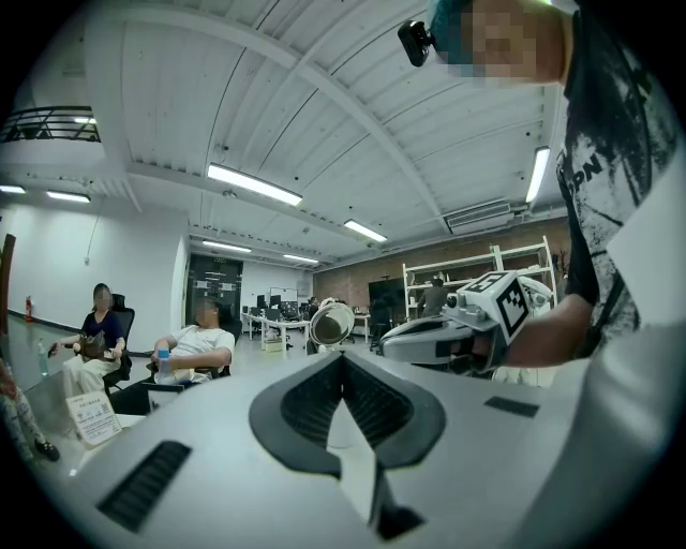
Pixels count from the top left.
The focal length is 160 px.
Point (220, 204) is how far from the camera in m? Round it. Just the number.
2.5
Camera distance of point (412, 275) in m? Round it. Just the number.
4.0
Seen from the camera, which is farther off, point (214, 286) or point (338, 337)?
point (214, 286)
